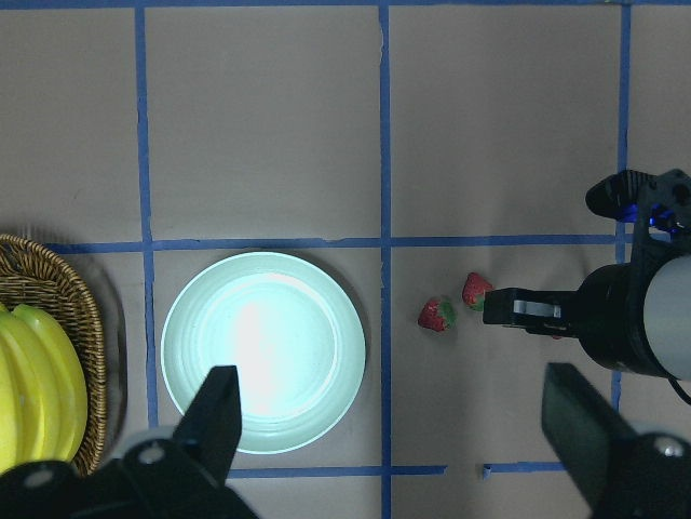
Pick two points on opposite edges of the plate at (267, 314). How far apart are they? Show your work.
Actual size ~ 19.8 cm
Edges: (180, 294), (349, 405)
Apparent size = sqrt((349 - 180)**2 + (405 - 294)**2) = 202 px
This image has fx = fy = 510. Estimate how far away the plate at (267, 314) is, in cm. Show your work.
Distance from the camera = focal length * actual size / apparent size = 510 * 19.8 / 202 = 50.0 cm
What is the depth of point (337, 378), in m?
0.51
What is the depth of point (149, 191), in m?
0.50
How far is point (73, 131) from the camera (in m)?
0.50
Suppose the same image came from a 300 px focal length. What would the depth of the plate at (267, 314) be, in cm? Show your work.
Distance from the camera = focal length * actual size / apparent size = 300 * 19.8 / 202 = 29.4 cm
